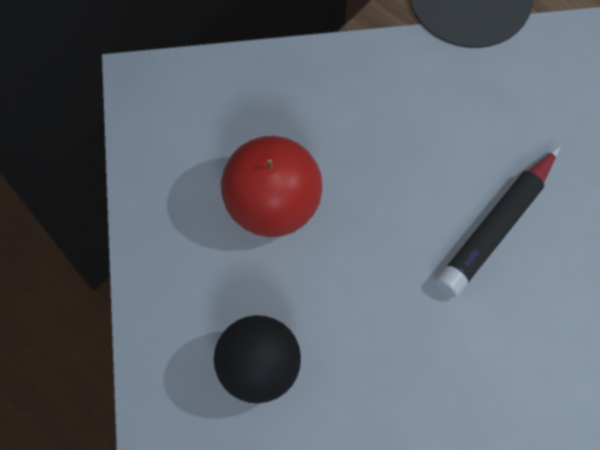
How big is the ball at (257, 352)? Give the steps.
True size ≈ 5.5 cm
Edges: (257, 315), (257, 403)
Size in the image = 403 - 315 = 88 px
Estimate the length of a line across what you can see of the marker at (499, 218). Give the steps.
True size ≈ 1.8 cm
Edges: (490, 211), (511, 227)
Size in the image = sqrt((511 - 490)^2 + (227 - 211)^2) = 26 px
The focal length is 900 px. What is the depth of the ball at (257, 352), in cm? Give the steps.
Depth = focal length * true size / size in the image = 900 * 5.5 / 88 = 56.2 cm
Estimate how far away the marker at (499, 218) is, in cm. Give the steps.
Depth = focal length * true size / size in the image = 900 * 1.8 / 26 = 62.3 cm
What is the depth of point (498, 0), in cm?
70.7
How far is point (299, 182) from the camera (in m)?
0.593
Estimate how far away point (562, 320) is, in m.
0.621
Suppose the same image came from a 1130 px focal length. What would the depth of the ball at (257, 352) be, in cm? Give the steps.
Depth = focal length * true size / size in the image = 1130 * 5.5 / 88 = 70.6 cm
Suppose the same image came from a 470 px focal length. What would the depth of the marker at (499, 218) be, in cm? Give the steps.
Depth = focal length * true size / size in the image = 470 * 1.8 / 26 = 32.5 cm
